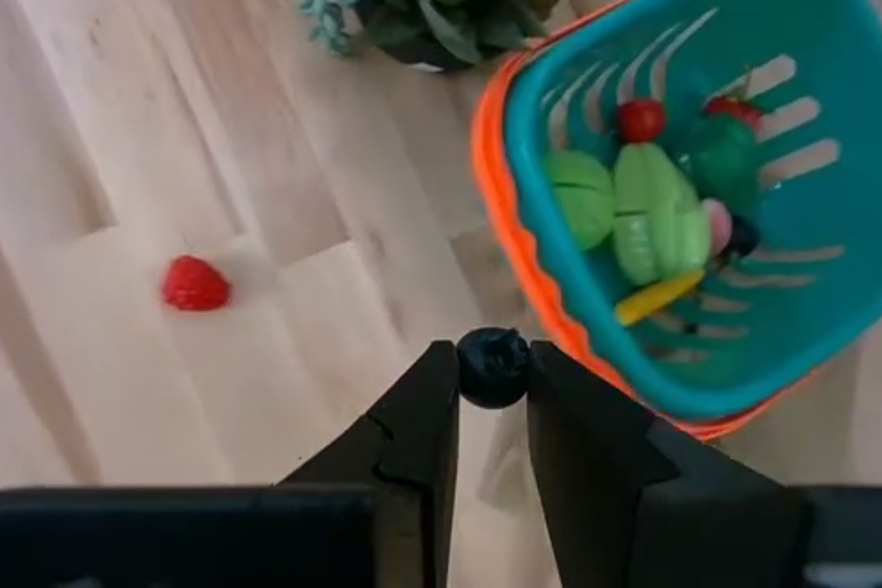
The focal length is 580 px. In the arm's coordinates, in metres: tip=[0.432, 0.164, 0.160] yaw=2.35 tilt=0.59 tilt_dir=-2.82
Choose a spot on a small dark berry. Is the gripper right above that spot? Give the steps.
Small dark berry: pixel (495, 369)
Going straight down, the gripper lands at: (501, 372)
Offset right in the picture ~ -0.004 m
Offset up in the picture ~ 0.001 m
Picture right, in the arm's axes = (cos(yaw), sin(yaw)) = (cos(2.35), sin(2.35)) = (-0.703, 0.711)
Picture up, in the arm's axes = (-sin(yaw), cos(yaw)) = (-0.711, -0.703)
Move = offset right * picture right + offset up * picture up = -0.004 * (-0.703, 0.711) + 0.001 * (-0.711, -0.703) = (0.002, -0.004) m
Target = tip + move = (0.432, 0.164) + (0.002, -0.004) = (0.434, 0.160) m
Distance to move = sqrt(0.002**2 + (-0.004)**2) = 0.004 m
Lined up (within 0.02 m)? 0.004 < 0.02, so yes
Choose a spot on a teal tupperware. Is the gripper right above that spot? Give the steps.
Teal tupperware: pixel (873, 177)
Going straight down, the gripper lands at: (501, 372)
Offset right in the picture ~ 0.261 m
Offset up in the picture ~ 0.101 m
Picture right, in the arm's axes = (cos(yaw), sin(yaw)) = (cos(2.35), sin(2.35)) = (-0.703, 0.711)
Picture up, in the arm's axes = (-sin(yaw), cos(yaw)) = (-0.711, -0.703)
Move = offset right * picture right + offset up * picture up = 0.261 * (-0.703, 0.711) + 0.101 * (-0.711, -0.703) = (-0.255, 0.115) m
Target = tip + move = (0.432, 0.164) + (-0.255, 0.115) = (0.177, 0.279) m
Distance to move = sqrt((-0.255)**2 + 0.115**2) = 0.280 m
Lined up (within 0.02 m)? 0.280 >= 0.02, so no
